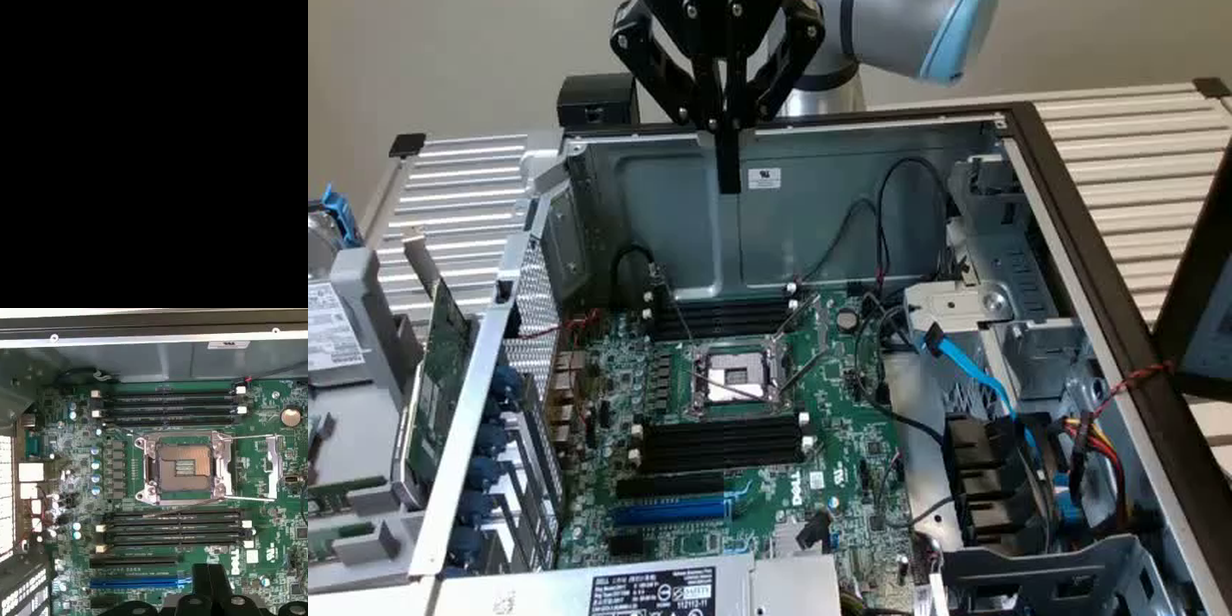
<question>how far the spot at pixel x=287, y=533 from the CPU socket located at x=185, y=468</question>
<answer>The 3D distance between the spot at pixel x=287, y=533 and the CPU socket located at x=185, y=468 comes to 12.8 cm.</answer>
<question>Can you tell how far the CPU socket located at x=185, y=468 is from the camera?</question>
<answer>From the lens, the CPU socket located at x=185, y=468 is about 35.6 cm away.</answer>
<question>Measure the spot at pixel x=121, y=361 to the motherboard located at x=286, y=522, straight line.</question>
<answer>The distance from the spot at pixel x=121, y=361 to the motherboard located at x=286, y=522 is 23.1 cm.</answer>
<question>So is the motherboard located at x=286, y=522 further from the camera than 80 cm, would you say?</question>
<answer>No</answer>
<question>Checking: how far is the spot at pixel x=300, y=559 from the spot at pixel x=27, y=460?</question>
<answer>Between the spot at pixel x=300, y=559 and the spot at pixel x=27, y=460, the distance is 30.0 cm.</answer>
